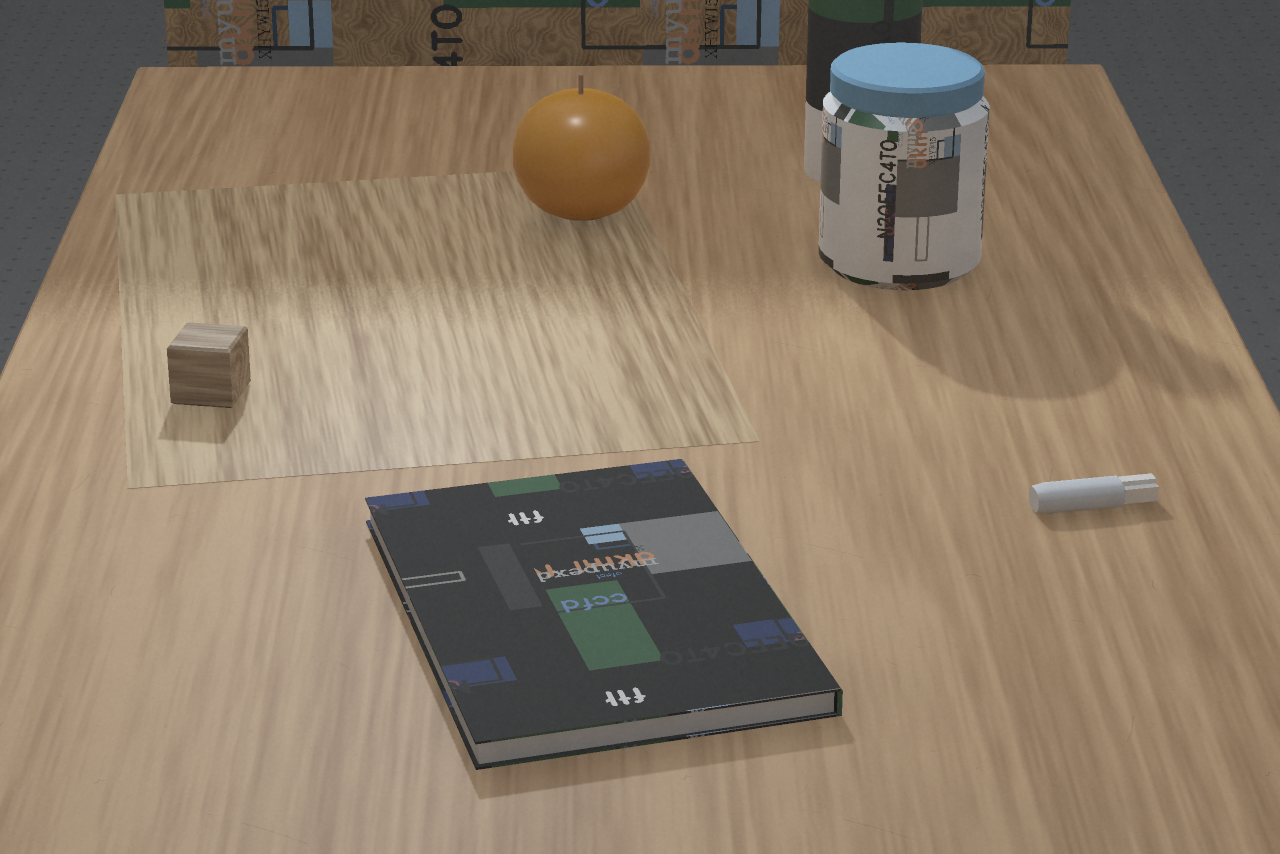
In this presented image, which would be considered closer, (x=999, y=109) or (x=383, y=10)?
(x=999, y=109)

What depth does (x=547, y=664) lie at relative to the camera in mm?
1067

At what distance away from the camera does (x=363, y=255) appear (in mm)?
1463

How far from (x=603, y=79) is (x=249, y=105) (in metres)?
0.21

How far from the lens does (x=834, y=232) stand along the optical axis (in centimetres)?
142.5

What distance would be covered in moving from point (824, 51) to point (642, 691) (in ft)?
1.87

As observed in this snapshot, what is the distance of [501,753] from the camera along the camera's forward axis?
1.02 metres

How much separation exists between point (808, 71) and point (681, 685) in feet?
1.89

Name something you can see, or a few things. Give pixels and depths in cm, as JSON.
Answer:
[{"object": "block", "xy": [208, 365], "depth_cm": 128.8}, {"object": "book", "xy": [594, 614], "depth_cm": 110.2}]

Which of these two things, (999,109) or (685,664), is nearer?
(685,664)

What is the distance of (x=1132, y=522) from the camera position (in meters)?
1.20

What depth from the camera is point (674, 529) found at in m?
1.17

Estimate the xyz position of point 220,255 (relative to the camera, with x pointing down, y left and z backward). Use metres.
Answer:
(-0.086, 0.211, -1.462)

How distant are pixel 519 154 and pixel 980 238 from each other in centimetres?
23.9

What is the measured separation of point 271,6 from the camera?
6.292 ft

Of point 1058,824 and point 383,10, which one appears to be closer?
point 1058,824

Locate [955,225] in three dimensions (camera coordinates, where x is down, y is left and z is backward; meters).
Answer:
(-0.098, -0.153, -1.411)

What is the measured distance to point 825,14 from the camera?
1521 millimetres
